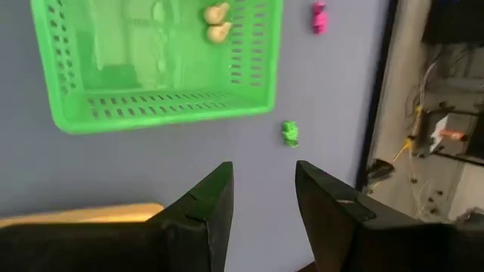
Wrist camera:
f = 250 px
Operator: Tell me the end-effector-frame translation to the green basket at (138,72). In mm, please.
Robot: Move the gripper 92 millimeters left, 35 millimeters up and 105 millimeters forward.
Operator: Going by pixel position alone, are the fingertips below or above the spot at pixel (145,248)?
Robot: In the image, the fingertips are above the spot at pixel (145,248).
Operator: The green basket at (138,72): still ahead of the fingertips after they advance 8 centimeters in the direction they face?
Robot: yes
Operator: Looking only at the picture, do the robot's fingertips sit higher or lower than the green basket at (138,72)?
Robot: In the picture, the robot's fingertips appear lower than the green basket at (138,72).
